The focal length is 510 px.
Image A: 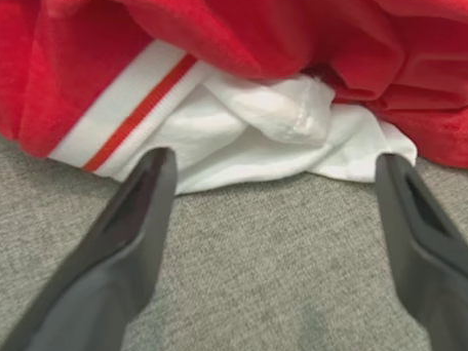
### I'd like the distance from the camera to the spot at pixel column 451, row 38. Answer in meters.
0.138

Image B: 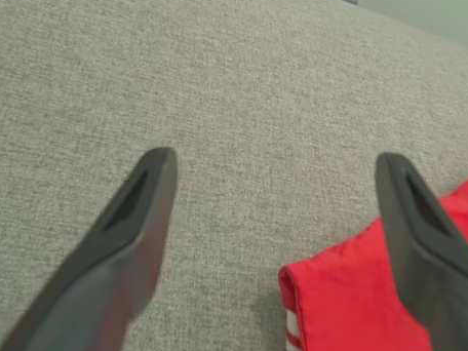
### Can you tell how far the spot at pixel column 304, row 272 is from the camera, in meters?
0.169

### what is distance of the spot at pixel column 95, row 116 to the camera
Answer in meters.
0.206

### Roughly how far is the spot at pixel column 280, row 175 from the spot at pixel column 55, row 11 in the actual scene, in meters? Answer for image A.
0.083

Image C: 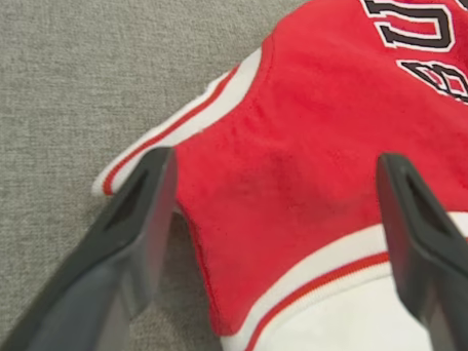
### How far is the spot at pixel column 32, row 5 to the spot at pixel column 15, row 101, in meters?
0.047

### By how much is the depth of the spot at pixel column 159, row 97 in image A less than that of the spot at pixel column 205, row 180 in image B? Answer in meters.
0.076

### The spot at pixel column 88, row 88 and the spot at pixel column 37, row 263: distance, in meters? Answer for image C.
0.065

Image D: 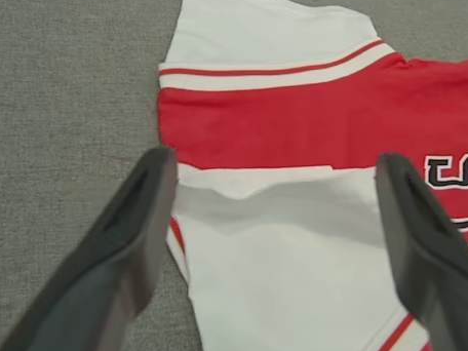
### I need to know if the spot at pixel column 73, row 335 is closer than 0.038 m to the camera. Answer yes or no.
No.

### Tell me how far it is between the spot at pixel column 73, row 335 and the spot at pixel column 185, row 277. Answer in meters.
0.136

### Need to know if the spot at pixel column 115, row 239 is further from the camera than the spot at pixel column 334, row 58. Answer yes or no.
No.

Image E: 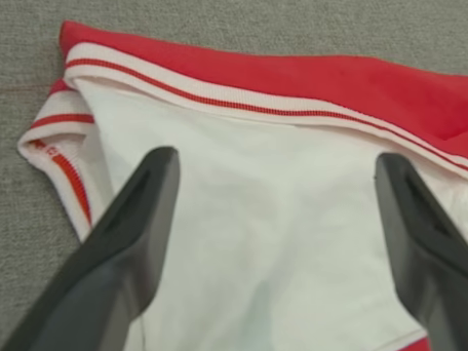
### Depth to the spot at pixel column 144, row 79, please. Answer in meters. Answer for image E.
0.178

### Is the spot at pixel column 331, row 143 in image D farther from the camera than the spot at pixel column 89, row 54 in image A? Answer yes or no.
Yes.

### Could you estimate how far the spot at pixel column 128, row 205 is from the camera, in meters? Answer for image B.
0.091

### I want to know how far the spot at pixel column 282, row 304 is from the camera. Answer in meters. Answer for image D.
0.203

